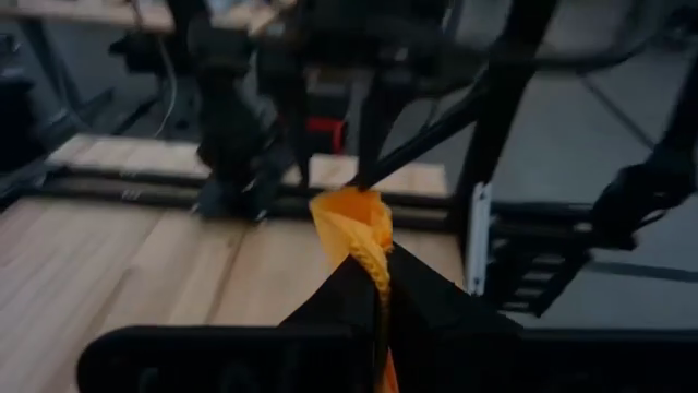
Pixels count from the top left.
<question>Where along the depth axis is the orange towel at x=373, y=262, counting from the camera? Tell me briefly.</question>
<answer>Estimated at 0.088 m.</answer>
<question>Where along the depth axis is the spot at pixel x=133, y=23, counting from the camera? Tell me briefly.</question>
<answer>Estimated at 1.679 m.</answer>
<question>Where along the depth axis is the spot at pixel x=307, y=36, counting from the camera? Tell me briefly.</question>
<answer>Estimated at 0.214 m.</answer>
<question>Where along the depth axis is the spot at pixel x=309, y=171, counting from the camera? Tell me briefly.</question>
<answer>Estimated at 0.242 m.</answer>
